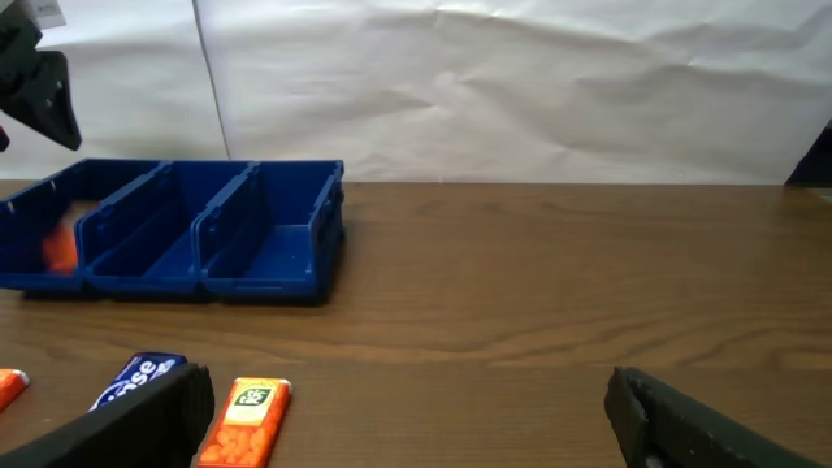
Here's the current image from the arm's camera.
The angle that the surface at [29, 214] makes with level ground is 87 degrees.
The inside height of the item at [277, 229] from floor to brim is 79mm.
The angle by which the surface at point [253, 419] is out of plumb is 86 degrees.
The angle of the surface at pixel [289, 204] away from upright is 6 degrees.
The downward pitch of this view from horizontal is 30 degrees.
